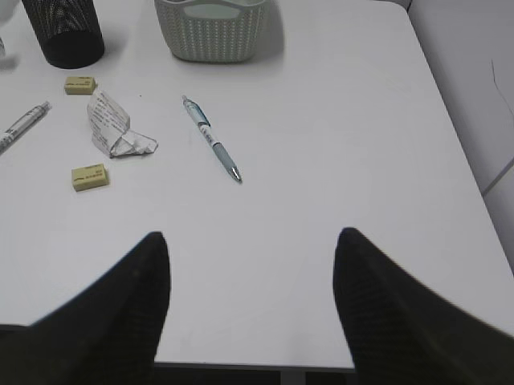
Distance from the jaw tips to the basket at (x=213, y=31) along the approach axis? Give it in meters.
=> Something like 0.43 meters.
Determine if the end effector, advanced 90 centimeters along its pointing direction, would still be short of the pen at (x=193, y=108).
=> no
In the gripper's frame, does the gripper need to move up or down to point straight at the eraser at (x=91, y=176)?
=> Shift down.
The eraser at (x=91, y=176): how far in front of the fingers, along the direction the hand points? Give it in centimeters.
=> Close to 27 centimeters.
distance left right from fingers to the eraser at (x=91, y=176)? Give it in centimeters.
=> Around 16 centimeters left.
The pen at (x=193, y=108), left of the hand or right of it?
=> The pen at (x=193, y=108)? left.
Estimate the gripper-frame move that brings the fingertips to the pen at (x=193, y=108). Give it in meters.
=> You'd move 0.07 meters left, 0.05 meters down and 0.37 meters forward.
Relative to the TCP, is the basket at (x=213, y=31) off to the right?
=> no
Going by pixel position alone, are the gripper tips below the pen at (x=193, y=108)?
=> Yes.
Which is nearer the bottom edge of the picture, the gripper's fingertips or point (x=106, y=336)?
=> Point (x=106, y=336) is nearer the bottom of the picture than the gripper's fingertips.
